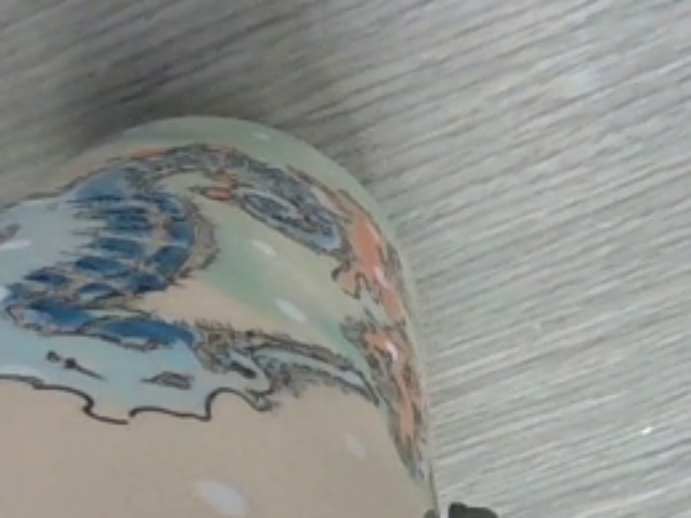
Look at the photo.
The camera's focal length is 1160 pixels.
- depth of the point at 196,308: 4.6 inches
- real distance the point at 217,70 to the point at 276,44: 0.5 inches
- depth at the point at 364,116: 9.1 inches
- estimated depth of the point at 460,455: 10.3 inches
